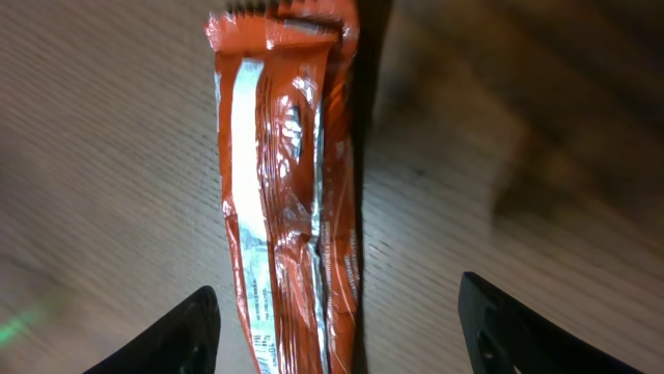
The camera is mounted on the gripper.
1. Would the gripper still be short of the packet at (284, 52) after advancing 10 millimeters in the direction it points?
yes
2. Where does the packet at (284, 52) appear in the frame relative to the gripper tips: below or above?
above
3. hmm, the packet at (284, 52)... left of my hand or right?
left
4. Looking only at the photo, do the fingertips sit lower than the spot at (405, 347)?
no
